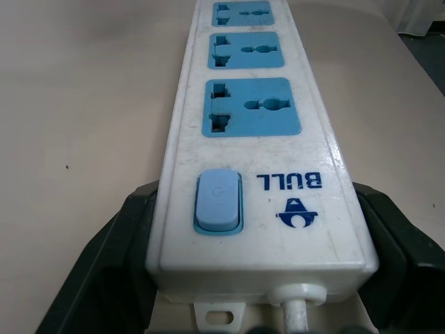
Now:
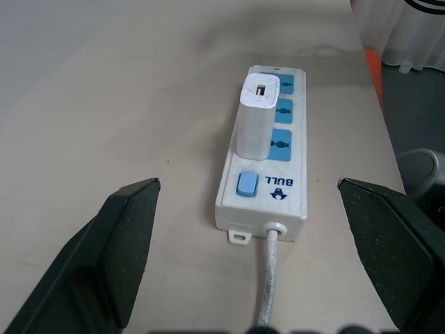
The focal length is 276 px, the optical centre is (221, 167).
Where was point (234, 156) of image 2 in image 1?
[183, 140]
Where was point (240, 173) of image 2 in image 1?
[200, 177]
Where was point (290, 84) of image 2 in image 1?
[267, 12]
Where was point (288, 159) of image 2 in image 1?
[297, 130]
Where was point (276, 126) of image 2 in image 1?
[257, 74]
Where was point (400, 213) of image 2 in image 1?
on the gripper
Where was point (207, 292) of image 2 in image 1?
out of view
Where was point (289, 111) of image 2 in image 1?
[275, 48]
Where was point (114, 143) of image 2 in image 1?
out of view
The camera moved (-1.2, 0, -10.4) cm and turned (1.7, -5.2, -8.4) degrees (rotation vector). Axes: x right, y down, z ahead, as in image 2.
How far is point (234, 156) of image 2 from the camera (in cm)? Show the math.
In image 1: (183, 140)
Lens distortion: small
Corrected for the turn = (183, 140) rotated by (-1.7, 5.2, 8.4) degrees = (212, 145)
Shift in x = 212 - 234 = -22 px
Pixels from centre = 212 - 221 = -9 px
Depth = (focal length * move right - pixels from centre * move ahead) / shift = (276 * (-1.2) - (-9) * (-10.4)) / (-22) = (-331.2 - 93.6) / (-22) = -424.8 / (-22) = 19.3 cm
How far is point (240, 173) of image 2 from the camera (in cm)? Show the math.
In image 1: (200, 177)
Lens distortion: small
Corrected for the turn = (200, 177) rotated by (-1.7, 5.2, 8.4) degrees = (223, 184)
Shift in x = 223 - 240 = -17 px
Pixels from centre = 223 - 221 = 2 px
Depth = (focal length * move right - pixels from centre * move ahead) / shift = (276 * (-1.2) - 2 * (-10.4)) / (-17) = (-331.2 - (-20.8)) / (-17) = -310.4 / (-17) = 18.3 cm
